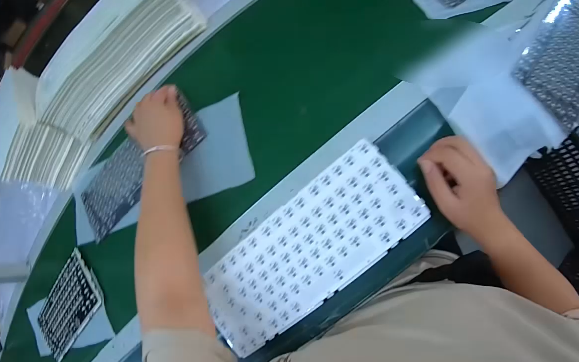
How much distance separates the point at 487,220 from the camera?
28.2 cm

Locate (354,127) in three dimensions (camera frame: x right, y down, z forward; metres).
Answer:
(0.084, -0.071, 0.390)

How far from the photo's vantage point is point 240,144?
0.419m

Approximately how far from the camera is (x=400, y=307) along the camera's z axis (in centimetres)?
28.0

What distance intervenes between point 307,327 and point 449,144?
0.956 feet

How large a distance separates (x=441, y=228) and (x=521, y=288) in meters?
0.138

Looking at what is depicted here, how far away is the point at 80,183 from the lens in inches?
20.70

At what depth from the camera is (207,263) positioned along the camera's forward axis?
1.328 feet

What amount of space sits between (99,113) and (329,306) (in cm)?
51.3

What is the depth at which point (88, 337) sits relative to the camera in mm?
468

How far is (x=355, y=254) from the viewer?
1.135 ft

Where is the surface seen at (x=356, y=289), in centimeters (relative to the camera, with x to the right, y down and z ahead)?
(8.4, 13.5, 35.9)

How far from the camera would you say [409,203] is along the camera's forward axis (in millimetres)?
337

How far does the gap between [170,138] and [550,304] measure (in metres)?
0.597

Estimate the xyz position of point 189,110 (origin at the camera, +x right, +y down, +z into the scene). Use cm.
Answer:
(-16.4, -11.8, 47.1)

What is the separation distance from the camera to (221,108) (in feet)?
1.469

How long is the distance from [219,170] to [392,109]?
25.2cm
